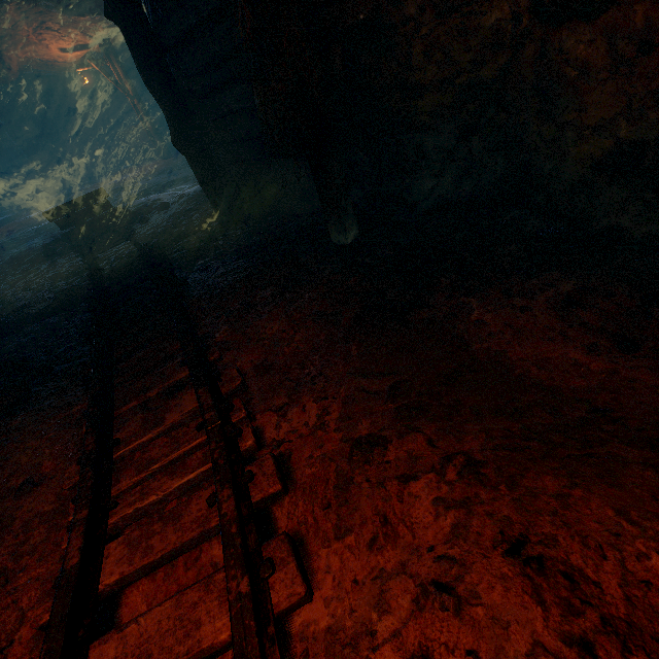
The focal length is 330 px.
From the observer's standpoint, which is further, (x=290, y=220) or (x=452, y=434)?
(x=290, y=220)

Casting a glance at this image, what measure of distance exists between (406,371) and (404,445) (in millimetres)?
550

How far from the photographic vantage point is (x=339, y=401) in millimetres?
2023

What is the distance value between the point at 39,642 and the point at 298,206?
4526 mm

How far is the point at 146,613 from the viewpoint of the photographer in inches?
50.9

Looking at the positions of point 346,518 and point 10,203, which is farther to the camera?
point 10,203

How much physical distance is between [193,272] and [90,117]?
24872 mm

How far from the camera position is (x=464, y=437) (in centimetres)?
158

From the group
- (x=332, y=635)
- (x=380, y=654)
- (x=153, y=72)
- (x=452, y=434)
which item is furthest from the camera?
(x=153, y=72)

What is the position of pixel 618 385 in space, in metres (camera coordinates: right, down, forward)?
(1.38, 0.27, 1.58)

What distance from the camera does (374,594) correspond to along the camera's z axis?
46.0 inches

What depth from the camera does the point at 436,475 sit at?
1.42 meters

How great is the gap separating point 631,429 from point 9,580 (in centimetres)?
294

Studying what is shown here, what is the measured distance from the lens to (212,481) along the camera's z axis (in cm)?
184

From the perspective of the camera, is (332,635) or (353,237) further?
(353,237)

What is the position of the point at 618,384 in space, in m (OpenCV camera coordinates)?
(1.38, 0.26, 1.57)

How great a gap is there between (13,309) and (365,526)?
18.6 feet

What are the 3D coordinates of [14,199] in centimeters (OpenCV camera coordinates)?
(-2408, -997, 2522)

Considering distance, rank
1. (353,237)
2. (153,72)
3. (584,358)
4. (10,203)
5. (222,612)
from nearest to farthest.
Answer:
(222,612) < (584,358) < (353,237) < (153,72) < (10,203)

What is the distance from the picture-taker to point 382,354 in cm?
222

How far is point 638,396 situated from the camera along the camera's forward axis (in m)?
1.48

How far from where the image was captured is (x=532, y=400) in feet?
5.48

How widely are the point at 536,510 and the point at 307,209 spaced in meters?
4.26
